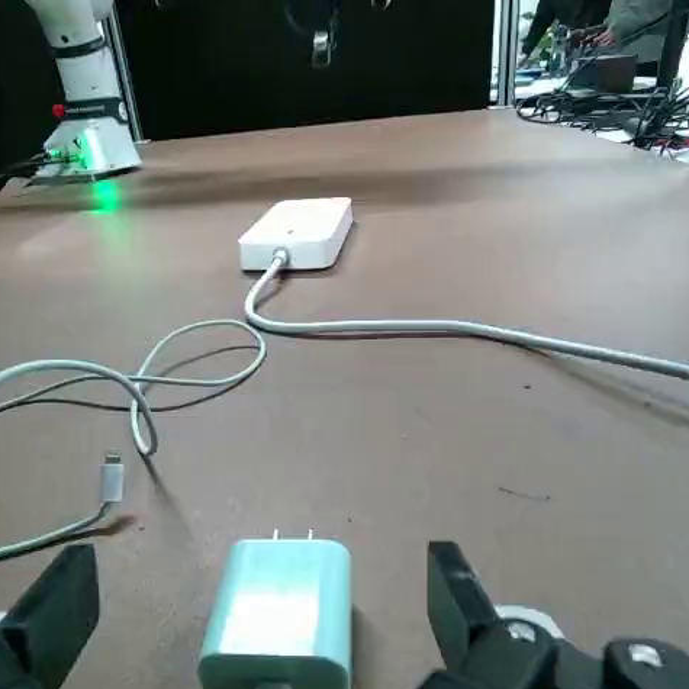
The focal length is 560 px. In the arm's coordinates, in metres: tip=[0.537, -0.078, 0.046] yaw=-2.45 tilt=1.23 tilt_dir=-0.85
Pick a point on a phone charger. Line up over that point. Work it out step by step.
Phone charger: at (277, 618)
Spot straight below the gripper: (276, 602)
Error right in the image: about 0.001 m
Error up in the image: about -0.006 m
Image right, in the arm's axes = (cos(yaw), sin(yaw)) = (cos(-2.45), sin(-2.45)) = (-0.770, -0.638)
Image up, in the arm's axes = (-sin(yaw), cos(yaw)) = (0.638, -0.770)
Move = error right * image right + error up * image up = 0.001 * (-0.770, -0.638) + (-0.006) * (0.638, -0.770) = (-0.005, 0.004) m
Goal = tip + move = (0.537, -0.078) + (-0.005, 0.004) = (0.532, -0.074) m
Length of the move = sqrt((-0.005)^2 + 0.004^2) = 0.006 m
Already lined up (within 0.02 m)? 0.006 < 0.02, so yes
